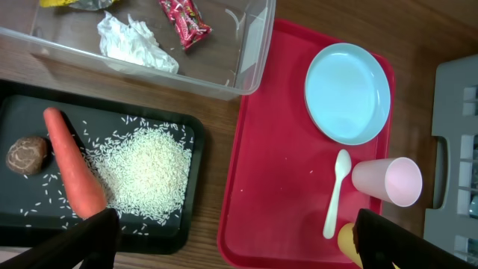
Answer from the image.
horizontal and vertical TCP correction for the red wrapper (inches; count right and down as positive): -3.3, -3.1
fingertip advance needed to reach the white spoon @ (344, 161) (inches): 11.8
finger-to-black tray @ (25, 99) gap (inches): 14.2
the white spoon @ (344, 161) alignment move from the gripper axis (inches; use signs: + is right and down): 7.5, 6.4
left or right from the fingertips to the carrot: left
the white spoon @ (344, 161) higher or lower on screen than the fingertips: higher
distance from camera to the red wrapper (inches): 13.8
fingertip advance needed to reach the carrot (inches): 6.3
